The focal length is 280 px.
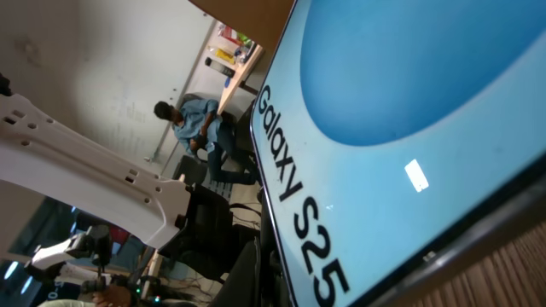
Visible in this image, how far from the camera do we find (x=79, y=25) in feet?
7.559

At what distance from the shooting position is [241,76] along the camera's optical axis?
6.545 feet

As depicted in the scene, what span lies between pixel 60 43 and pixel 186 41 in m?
1.129

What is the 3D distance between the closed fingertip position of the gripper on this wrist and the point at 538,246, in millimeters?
170

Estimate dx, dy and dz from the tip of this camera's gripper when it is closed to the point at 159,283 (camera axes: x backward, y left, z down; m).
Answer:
(-1.083, 0.473, 0.527)

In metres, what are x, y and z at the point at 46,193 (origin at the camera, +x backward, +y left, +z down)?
(-0.251, 0.206, 0.037)

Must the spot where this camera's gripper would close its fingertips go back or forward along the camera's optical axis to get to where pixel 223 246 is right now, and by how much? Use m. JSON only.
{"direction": "forward", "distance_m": 0.218}

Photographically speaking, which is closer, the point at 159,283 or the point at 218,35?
the point at 159,283

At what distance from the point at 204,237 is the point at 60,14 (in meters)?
2.855

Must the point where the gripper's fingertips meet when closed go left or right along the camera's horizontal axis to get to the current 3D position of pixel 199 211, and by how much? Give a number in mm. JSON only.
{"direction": "left", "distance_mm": 80}

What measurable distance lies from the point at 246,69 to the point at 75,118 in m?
2.096

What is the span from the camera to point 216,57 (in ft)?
7.477

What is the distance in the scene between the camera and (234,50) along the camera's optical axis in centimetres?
226.7

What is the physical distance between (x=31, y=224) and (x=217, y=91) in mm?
2688

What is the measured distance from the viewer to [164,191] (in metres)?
0.295

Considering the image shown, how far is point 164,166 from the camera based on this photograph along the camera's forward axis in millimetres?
3242

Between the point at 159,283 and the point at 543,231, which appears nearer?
the point at 543,231

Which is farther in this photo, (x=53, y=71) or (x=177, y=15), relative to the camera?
(x=53, y=71)

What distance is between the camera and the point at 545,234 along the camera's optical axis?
0.159 metres

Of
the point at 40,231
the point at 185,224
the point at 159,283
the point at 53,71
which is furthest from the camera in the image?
the point at 40,231

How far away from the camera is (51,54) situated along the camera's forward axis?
2.465 meters

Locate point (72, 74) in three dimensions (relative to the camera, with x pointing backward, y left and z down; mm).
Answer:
(-2582, 1870, -736)

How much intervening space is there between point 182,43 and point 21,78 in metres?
1.656

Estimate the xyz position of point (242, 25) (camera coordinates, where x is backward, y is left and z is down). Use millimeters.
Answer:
(-694, 70, -321)

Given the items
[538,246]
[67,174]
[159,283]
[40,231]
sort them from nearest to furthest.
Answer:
[538,246] < [67,174] < [159,283] < [40,231]

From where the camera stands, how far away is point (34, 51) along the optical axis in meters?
2.447

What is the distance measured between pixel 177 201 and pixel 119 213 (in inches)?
2.25
